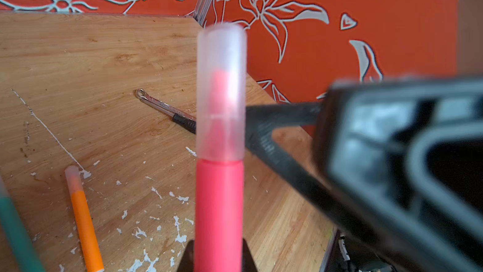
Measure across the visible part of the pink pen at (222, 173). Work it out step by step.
True size ~ 1.4 cm
Edge pixels: (196, 173), (243, 174)
Size in the image = sqrt((243 - 196)**2 + (174 - 173)**2) = 47 px
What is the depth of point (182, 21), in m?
0.700
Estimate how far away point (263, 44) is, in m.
0.707
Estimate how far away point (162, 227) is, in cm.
29.5
